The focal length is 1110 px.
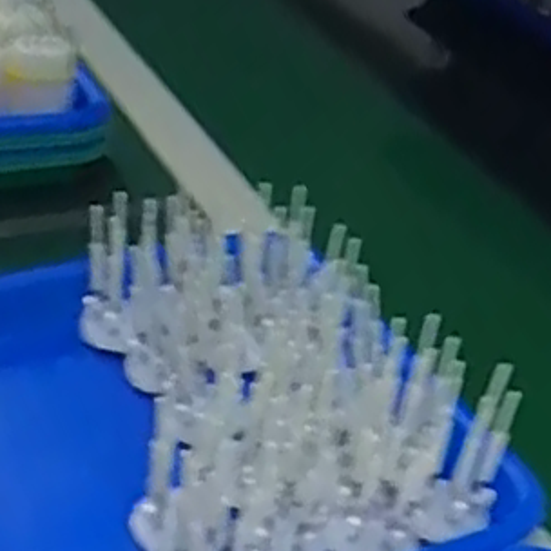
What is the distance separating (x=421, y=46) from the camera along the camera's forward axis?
1.21m

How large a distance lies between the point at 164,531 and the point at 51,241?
0.28 meters

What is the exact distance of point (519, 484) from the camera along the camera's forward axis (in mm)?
471

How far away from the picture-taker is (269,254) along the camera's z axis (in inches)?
22.37

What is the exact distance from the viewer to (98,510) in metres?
0.48

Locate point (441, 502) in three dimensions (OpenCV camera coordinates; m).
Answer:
(0.071, 0.097, 0.470)

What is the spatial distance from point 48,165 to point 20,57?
66 millimetres

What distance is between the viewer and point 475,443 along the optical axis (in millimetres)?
456

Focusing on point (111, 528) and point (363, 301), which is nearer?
point (111, 528)

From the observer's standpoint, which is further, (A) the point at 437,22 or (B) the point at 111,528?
(A) the point at 437,22

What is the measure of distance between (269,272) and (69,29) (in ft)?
0.75

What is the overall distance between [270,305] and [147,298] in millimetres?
62

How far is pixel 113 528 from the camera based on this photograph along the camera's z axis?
0.47 metres

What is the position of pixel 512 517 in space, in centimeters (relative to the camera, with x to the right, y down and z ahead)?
(9.9, 10.2, 46.2)

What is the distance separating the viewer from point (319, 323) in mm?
524

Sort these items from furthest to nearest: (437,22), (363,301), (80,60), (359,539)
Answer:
(437,22) > (80,60) > (363,301) > (359,539)

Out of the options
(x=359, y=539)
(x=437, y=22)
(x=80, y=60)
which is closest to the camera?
(x=359, y=539)

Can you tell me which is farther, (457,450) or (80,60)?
(80,60)

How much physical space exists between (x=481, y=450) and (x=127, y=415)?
0.17 metres

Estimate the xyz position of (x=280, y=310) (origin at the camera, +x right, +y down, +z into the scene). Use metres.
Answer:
(0.002, 0.018, 0.563)

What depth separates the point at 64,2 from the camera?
726 mm

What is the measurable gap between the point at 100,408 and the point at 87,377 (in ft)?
0.09

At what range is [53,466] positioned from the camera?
500 millimetres
